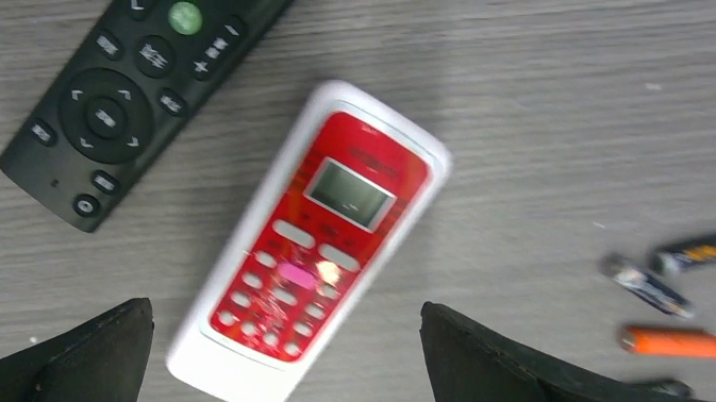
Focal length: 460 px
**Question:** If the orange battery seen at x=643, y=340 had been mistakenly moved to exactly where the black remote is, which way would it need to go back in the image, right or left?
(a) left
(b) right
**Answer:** b

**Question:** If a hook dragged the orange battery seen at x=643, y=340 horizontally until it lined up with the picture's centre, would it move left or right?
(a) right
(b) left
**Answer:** b

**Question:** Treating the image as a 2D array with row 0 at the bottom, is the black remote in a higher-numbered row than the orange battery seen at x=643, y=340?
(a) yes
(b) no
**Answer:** a

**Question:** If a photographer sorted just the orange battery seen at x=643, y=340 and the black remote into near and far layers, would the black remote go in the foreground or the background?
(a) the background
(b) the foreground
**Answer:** b

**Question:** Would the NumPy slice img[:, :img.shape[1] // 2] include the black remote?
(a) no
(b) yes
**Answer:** b

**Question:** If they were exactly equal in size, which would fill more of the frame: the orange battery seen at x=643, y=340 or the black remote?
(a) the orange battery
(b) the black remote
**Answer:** b

